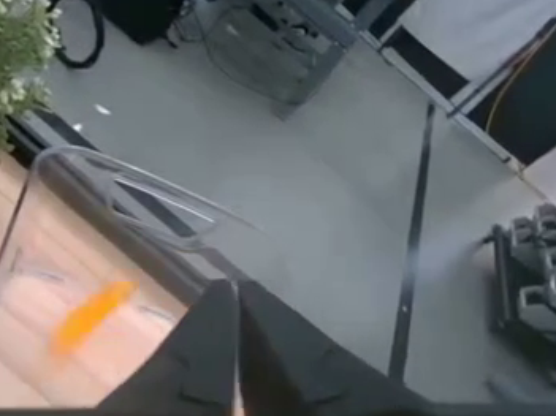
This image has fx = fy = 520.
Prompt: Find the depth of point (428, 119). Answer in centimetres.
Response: 426.7 cm

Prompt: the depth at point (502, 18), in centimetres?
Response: 433.9 cm

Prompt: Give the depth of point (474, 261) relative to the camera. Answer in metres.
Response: 3.077 m

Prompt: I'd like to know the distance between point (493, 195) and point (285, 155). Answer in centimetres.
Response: 215.5 cm

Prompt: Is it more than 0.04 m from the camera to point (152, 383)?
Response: yes

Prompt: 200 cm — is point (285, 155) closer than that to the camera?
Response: no

